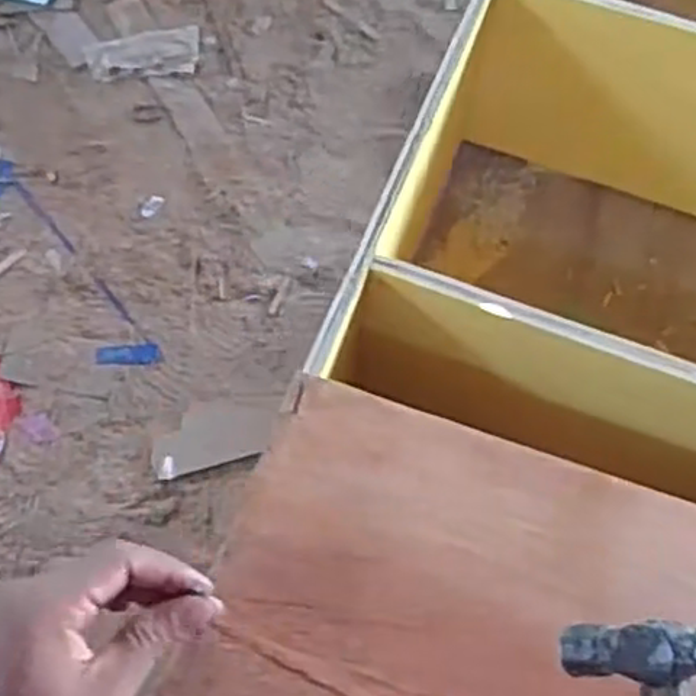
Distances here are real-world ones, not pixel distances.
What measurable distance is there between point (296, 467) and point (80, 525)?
3.627 ft

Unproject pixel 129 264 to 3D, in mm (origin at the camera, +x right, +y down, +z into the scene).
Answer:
(-425, -162, 1816)

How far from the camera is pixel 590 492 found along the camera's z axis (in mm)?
530

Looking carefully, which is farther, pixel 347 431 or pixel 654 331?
pixel 654 331

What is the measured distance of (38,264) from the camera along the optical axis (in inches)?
70.95

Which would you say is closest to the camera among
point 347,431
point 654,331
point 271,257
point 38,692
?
point 38,692

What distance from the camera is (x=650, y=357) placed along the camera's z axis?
59.8cm

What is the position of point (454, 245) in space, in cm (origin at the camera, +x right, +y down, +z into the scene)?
(9.9, -9.5, 87.8)

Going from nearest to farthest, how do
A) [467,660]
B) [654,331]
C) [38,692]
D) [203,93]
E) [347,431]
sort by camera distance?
[38,692] → [467,660] → [347,431] → [654,331] → [203,93]

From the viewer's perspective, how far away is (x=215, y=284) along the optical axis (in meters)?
1.807

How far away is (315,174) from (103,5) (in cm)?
70.3

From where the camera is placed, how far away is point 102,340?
172.1 centimetres

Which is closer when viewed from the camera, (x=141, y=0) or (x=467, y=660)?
(x=467, y=660)

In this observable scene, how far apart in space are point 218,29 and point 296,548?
1.855m

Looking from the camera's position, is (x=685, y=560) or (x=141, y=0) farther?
(x=141, y=0)

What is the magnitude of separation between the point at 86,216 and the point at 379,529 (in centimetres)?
150.0

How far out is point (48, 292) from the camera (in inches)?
69.58

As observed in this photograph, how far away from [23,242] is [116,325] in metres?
0.280

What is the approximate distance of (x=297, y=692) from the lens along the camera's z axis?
0.475 metres

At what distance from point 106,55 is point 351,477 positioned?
1804mm

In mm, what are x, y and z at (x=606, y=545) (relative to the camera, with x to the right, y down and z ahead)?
(142, 109, 522)

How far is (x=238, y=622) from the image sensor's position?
49.7 centimetres

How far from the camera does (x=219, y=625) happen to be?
0.491 meters
